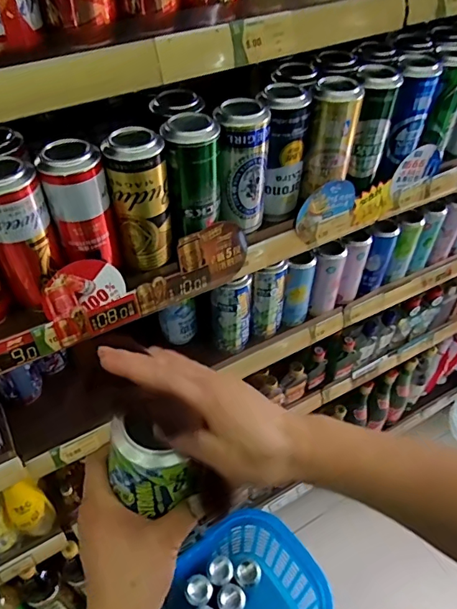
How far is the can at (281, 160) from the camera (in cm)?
59.5
